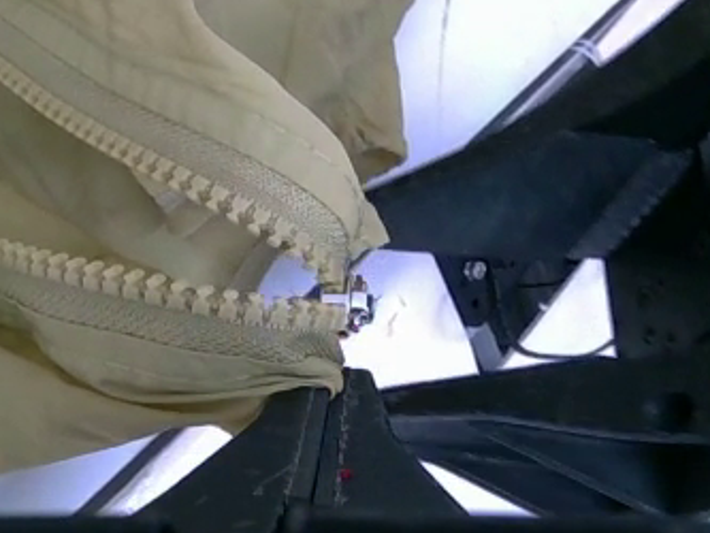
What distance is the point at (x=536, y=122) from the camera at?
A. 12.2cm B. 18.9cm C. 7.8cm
B.
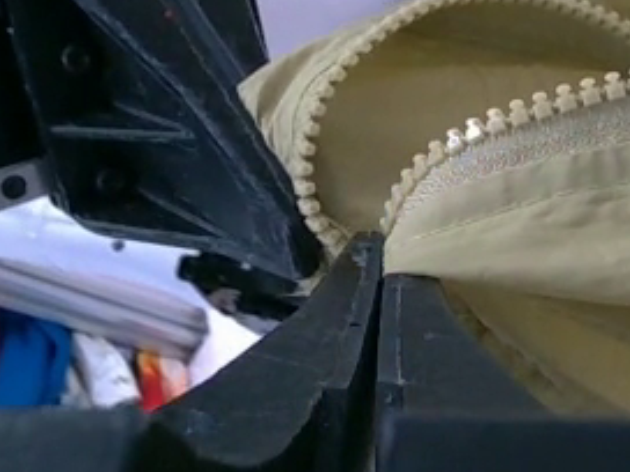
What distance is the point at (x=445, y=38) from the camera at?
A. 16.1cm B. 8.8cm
A.
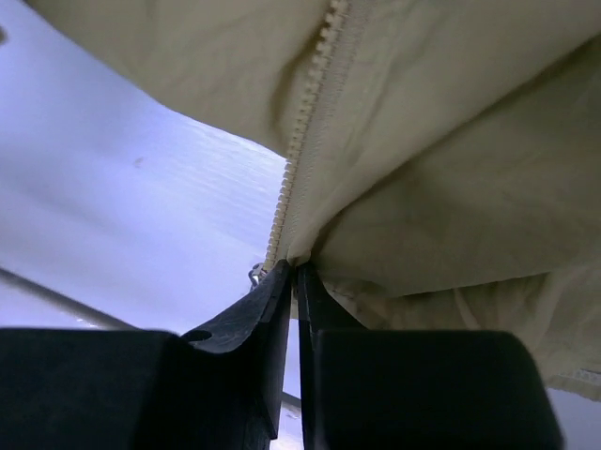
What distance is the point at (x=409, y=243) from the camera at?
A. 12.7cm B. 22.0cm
A.
